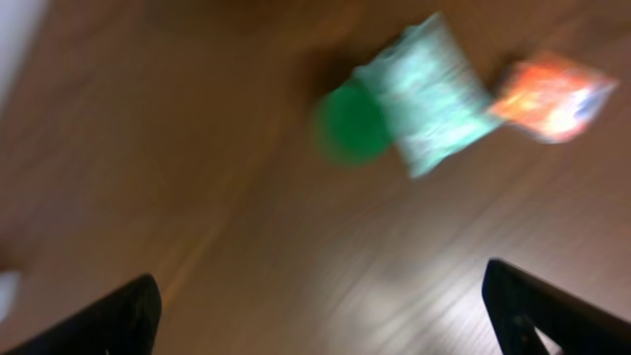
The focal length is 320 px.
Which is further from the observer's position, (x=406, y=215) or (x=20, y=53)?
(x=20, y=53)

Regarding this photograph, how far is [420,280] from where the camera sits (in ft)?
1.180

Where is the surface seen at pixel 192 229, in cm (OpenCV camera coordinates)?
(-15.2, 6.7, 40.5)

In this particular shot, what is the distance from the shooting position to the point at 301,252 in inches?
15.05

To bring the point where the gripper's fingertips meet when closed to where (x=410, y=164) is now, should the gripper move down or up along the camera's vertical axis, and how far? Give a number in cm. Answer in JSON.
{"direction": "up", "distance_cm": 4.8}

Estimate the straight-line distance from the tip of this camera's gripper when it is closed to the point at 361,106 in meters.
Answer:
0.256

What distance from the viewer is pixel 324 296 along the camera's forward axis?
382 millimetres

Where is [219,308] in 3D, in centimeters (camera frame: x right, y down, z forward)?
(-12.0, 17.0, 41.0)

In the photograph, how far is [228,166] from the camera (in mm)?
388

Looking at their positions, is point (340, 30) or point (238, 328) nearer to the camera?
point (340, 30)

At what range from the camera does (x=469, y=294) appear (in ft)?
1.151

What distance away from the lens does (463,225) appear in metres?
0.345

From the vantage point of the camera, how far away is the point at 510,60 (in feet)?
1.045

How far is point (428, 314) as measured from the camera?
0.362 meters

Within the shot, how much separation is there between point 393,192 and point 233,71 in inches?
9.16

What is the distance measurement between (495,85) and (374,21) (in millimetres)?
141

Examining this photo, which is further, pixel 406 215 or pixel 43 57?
pixel 43 57

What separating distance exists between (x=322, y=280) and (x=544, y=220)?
9.74 inches

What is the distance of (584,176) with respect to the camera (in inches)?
12.53

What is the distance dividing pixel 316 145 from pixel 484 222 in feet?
0.655

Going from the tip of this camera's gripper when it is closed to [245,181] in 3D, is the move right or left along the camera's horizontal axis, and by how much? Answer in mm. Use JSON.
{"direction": "left", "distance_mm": 80}

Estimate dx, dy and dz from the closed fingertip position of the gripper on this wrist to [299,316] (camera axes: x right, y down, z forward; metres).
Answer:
(-0.016, 0.136, 0.296)

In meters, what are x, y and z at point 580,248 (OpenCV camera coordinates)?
(0.275, 0.074, 0.326)

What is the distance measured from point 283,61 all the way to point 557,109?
11.17 inches

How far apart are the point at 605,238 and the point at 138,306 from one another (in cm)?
41.7
